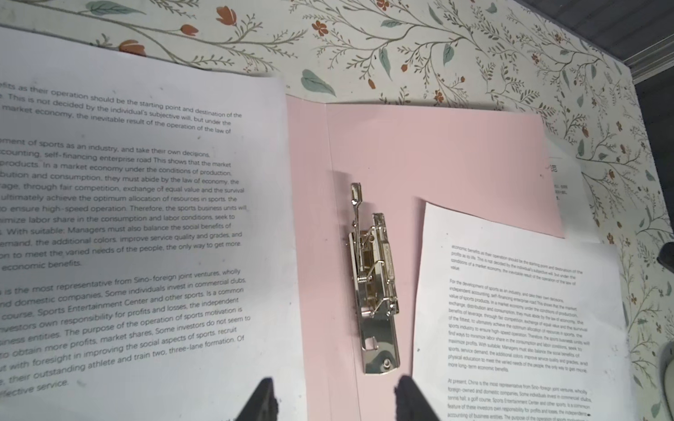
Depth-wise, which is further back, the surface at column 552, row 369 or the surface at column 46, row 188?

the surface at column 552, row 369

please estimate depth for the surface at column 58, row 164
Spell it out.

one hundred sixty-five millimetres

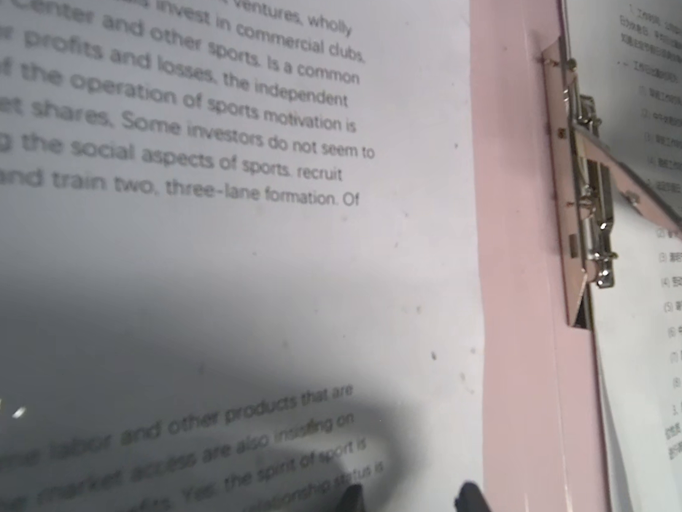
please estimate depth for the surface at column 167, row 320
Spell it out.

ninety-two millimetres

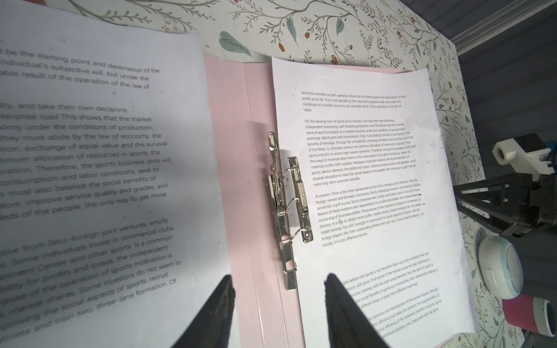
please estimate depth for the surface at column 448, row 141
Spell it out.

four hundred nine millimetres

